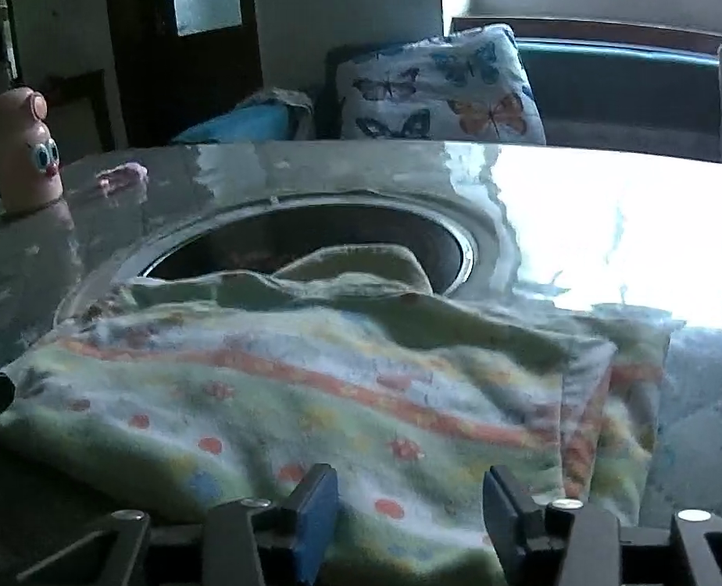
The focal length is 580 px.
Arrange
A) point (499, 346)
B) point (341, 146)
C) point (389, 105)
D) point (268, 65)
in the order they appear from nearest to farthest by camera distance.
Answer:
point (499, 346) < point (341, 146) < point (389, 105) < point (268, 65)

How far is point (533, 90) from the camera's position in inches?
69.95

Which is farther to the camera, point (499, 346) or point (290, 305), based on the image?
point (290, 305)

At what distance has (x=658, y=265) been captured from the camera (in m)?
0.341

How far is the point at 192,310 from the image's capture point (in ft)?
0.991

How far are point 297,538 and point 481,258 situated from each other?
11.68 inches

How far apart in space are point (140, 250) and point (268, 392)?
284 millimetres

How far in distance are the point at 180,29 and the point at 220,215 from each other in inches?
104.26

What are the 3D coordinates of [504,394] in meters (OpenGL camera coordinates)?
(0.056, -0.040, -0.221)

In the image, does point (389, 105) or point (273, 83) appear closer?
point (389, 105)

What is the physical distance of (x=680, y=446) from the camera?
0.199 meters

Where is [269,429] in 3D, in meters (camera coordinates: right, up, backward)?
(-0.034, -0.049, -0.205)

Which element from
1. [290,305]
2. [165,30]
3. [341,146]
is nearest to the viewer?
[290,305]

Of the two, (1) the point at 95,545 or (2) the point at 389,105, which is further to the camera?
(2) the point at 389,105

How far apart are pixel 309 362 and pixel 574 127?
5.814 ft

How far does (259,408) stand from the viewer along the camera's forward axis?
0.215 metres

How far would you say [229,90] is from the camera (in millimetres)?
2568

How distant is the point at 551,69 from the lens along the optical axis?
1.730 meters

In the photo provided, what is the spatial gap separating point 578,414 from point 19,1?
3565mm

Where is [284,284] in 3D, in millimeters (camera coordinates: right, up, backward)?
(-42, 5, -323)

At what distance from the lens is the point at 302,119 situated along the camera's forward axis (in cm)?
185.6

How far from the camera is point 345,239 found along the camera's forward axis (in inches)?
17.00

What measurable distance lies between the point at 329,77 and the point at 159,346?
1.997 metres
